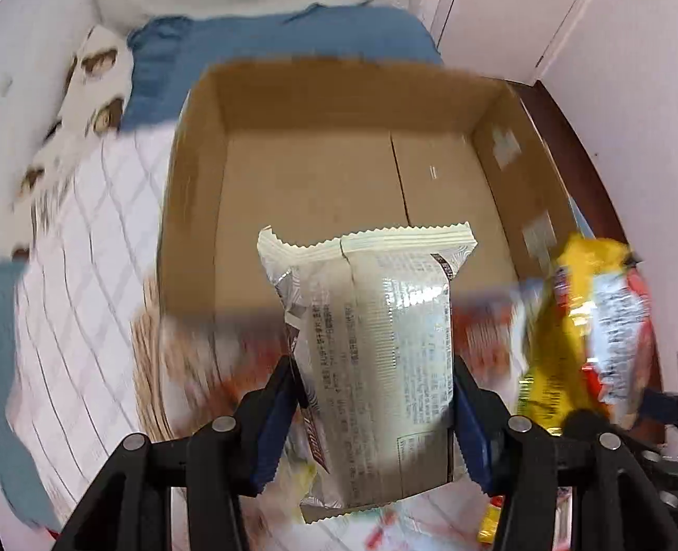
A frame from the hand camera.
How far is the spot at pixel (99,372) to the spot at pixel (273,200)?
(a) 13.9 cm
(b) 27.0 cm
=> (b)
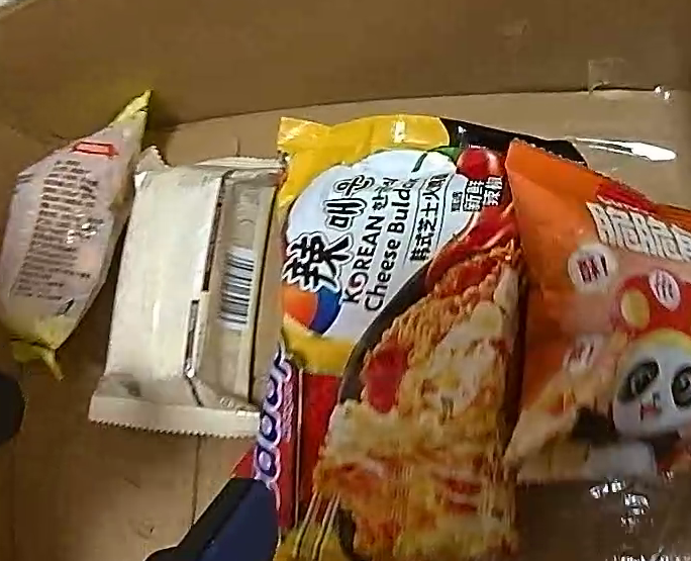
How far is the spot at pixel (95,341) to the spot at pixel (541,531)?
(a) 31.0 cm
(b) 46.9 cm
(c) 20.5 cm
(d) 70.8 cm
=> (c)
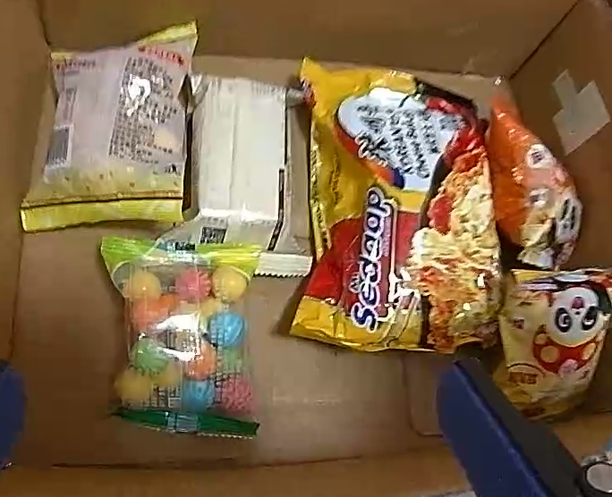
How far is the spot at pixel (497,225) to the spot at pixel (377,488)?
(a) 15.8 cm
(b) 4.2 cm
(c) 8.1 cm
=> (a)
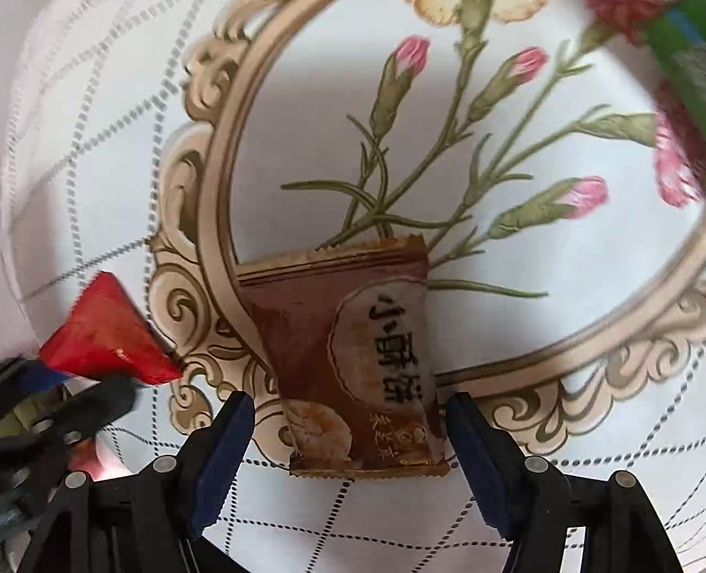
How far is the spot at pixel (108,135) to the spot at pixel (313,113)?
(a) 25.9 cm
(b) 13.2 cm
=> (b)
